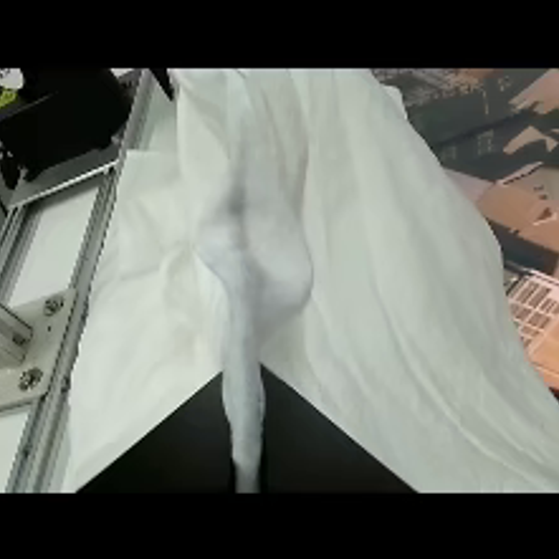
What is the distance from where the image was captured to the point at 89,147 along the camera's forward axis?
64.4cm

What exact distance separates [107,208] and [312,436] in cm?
50.5

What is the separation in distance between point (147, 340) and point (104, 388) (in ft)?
0.154

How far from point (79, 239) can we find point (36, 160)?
14.4cm

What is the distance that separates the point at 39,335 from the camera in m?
0.493

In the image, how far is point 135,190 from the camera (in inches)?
22.08

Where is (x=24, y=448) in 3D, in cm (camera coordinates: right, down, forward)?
(-19.2, 12.7, 42.0)

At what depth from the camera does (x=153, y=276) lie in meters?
0.473

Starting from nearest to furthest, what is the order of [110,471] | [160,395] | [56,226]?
[110,471], [160,395], [56,226]

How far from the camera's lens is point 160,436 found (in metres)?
0.115

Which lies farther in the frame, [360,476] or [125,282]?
[125,282]

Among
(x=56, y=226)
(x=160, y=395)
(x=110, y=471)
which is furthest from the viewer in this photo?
(x=56, y=226)

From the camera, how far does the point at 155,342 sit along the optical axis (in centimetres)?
42.3

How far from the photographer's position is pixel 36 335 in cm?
49.4

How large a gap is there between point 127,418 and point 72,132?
0.373m

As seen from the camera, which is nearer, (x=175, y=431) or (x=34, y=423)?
(x=175, y=431)

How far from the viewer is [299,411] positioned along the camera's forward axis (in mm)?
133

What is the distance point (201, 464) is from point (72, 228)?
53.6 cm

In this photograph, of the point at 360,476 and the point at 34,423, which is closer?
the point at 360,476

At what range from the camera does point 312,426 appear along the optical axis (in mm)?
125

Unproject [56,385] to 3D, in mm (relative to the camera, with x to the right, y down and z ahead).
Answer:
(-177, 84, 448)

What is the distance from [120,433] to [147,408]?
0.026 m

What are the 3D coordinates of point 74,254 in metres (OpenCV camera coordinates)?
(-0.201, -0.025, 0.559)
